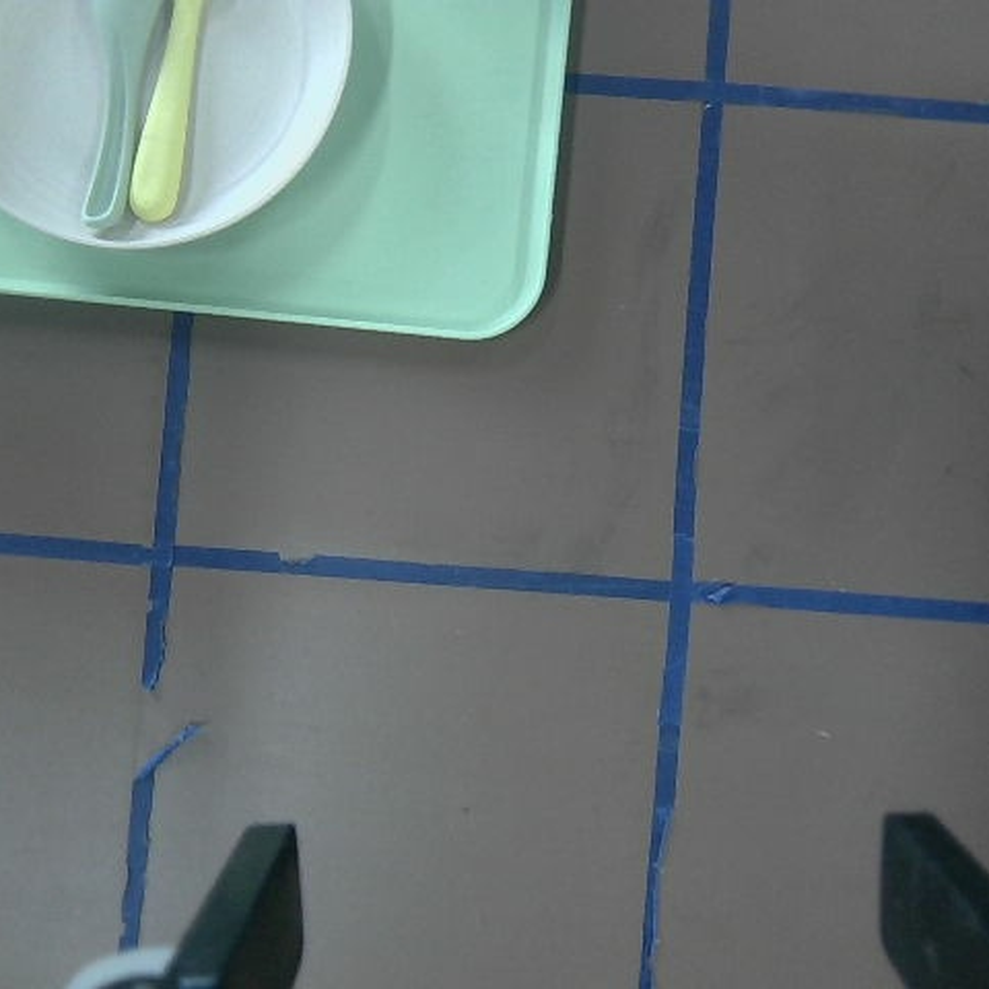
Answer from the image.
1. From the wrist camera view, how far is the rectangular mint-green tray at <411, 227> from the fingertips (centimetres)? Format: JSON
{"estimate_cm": 35.0}
